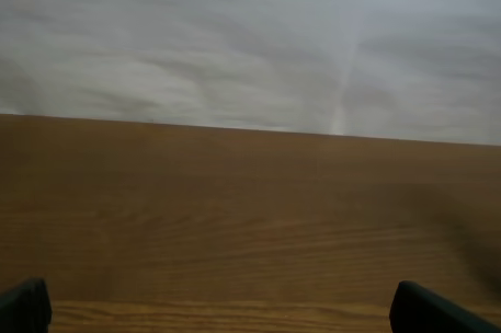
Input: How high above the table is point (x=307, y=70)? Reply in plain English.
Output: It's 11.2 cm up.
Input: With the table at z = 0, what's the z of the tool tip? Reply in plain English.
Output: The tips are 17.6 cm up.
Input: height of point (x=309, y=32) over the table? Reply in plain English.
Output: It's 17.3 cm up.
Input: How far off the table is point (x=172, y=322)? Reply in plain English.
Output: It's 0.0 cm up.
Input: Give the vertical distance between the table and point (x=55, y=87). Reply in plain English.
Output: It's 5.4 cm up.
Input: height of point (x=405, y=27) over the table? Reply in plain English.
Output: Its height is 19.5 cm.
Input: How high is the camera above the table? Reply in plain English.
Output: The camera is at 25.6 cm.
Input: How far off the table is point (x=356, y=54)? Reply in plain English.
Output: Its height is 14.6 cm.
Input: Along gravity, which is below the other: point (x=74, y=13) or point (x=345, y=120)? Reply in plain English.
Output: Point (x=345, y=120) is lower.
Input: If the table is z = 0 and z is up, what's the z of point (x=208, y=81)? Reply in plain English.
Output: Its height is 8.1 cm.
